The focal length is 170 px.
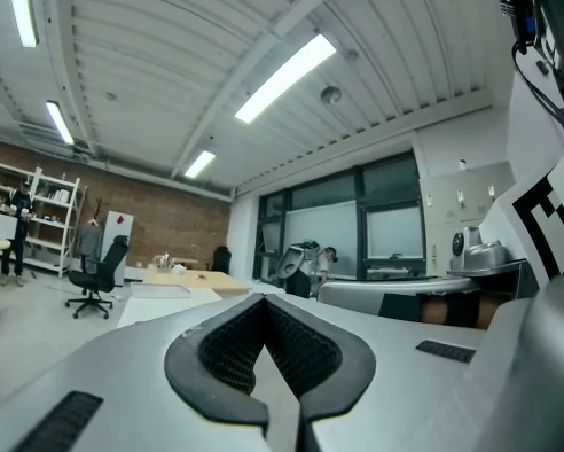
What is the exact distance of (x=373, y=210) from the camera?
2.497 metres

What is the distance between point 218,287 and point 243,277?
2710 millimetres

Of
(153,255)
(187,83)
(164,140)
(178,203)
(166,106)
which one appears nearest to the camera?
(187,83)

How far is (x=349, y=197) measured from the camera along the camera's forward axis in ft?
9.486

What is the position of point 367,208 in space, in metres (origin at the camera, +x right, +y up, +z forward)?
(1.284, 0.248, 2.507)

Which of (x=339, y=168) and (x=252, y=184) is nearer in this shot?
(x=339, y=168)

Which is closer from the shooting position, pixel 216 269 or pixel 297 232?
pixel 297 232

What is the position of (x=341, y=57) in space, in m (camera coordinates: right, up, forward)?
(0.603, 1.537, 1.174)

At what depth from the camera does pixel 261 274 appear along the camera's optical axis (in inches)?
170.57

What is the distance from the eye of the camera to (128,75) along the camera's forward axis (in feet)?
3.586

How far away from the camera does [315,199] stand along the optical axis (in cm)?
340.6

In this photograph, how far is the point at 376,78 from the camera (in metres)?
1.345

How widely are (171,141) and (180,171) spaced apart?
4.502 ft

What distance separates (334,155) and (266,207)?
93.15 inches

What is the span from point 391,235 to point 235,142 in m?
2.822

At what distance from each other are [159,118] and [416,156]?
3584 millimetres

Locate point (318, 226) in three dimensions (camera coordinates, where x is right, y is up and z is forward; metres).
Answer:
(0.667, -0.015, 3.214)

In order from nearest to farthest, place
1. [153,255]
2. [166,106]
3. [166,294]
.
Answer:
1. [166,294]
2. [166,106]
3. [153,255]

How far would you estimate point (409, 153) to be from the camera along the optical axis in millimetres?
2120

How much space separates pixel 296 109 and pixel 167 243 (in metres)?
4.048

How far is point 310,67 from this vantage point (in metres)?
1.054

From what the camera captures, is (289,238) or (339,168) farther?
(289,238)

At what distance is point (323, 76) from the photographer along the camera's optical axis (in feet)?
4.610
